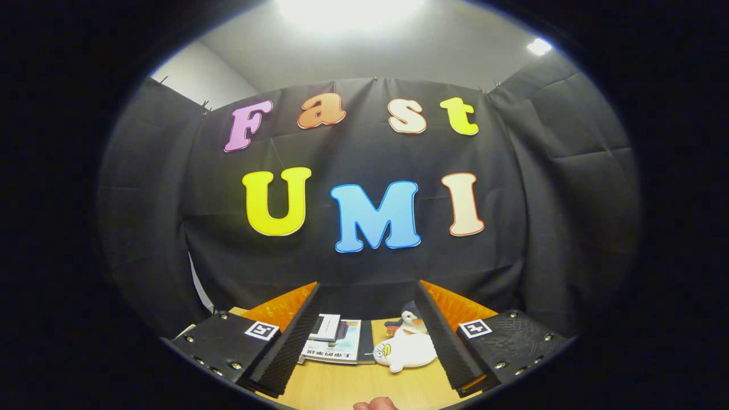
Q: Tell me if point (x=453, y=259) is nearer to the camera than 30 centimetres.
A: No
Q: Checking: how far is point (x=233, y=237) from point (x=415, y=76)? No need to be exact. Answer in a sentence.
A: In the real scene, point (x=233, y=237) and point (x=415, y=76) are separated by 146 centimetres, point to point.
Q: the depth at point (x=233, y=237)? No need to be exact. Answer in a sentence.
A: As far as I can tell, point (x=233, y=237) is 73 centimetres from the camera.
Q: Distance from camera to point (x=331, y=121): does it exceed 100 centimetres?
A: No
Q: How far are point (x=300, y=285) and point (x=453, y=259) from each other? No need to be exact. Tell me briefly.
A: Point (x=300, y=285) and point (x=453, y=259) are 67 centimetres apart.
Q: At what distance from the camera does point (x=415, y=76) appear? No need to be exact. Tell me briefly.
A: The range from the camera to point (x=415, y=76) is 83 centimetres.
